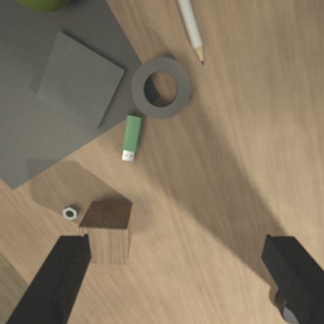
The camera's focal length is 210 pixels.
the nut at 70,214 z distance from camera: 0.266 metres
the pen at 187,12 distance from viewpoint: 0.183 metres
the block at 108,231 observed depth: 0.219 metres
